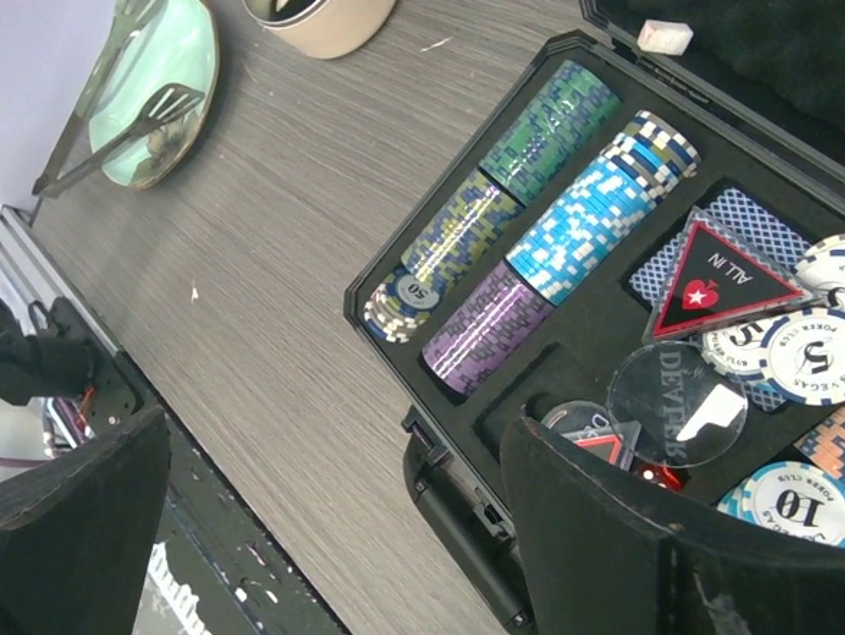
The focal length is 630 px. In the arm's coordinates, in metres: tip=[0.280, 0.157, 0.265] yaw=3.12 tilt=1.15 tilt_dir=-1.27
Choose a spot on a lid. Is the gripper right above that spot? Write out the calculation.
Lid: pixel (831, 72)
Where the gripper would land: (596, 446)
Offset right in the picture ≈ 0.121 m
Offset up in the picture ≈ 0.150 m
Picture right, in the arm's axes = (cos(yaw), sin(yaw)) = (cos(3.12), sin(3.12)) = (-1.000, 0.022)
Picture up, in the arm's axes = (-sin(yaw), cos(yaw)) = (-0.022, -1.000)
Move = offset right × picture right + offset up × picture up = 0.121 × (-1.000, 0.022) + 0.150 × (-0.022, -1.000) = (-0.124, -0.147) m
Goal = tip + move = (0.280, 0.157) + (-0.124, -0.147) = (0.156, 0.010) m
Length of the move = √((-0.124)² + (-0.147)²) = 0.192 m
Lined up (within 0.02 m)? 0.192 ≥ 0.02, so no
